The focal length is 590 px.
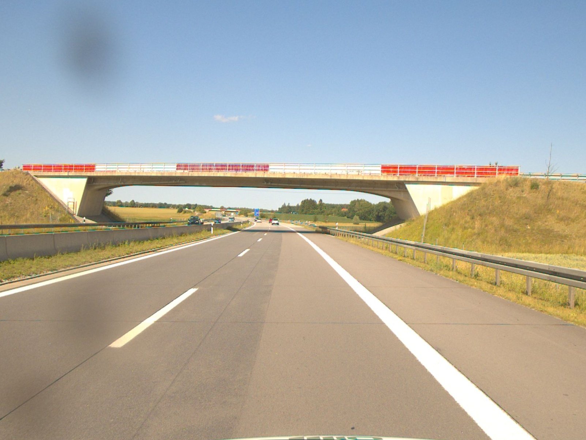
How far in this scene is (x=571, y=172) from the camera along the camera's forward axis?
5145 centimetres

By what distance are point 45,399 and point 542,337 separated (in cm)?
614

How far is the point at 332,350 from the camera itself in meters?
6.98

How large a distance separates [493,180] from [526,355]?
1911 inches

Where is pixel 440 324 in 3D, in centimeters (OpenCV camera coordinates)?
(223, 149, 888)

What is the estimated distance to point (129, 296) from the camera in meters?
11.9

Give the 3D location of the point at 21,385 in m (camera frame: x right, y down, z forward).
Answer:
(-2.48, 1.44, 5.46)

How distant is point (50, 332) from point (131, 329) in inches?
41.6

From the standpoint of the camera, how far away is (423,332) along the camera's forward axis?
26.7 feet

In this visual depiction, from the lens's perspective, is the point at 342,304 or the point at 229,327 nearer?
the point at 229,327

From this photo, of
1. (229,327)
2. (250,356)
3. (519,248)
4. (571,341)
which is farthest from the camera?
(519,248)

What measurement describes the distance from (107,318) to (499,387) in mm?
5982

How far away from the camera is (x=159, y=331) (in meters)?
8.14

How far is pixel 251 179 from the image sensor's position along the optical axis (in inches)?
2796

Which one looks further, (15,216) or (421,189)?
(15,216)

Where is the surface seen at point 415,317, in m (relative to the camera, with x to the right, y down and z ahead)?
(1.95, 1.48, 9.39)

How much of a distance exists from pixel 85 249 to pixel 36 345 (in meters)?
16.7

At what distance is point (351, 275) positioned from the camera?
16.8 metres

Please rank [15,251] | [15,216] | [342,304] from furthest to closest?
[15,216] → [15,251] → [342,304]

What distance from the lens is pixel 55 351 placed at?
686 centimetres

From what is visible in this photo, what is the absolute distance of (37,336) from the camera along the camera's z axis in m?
7.85

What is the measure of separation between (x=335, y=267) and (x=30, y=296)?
391 inches
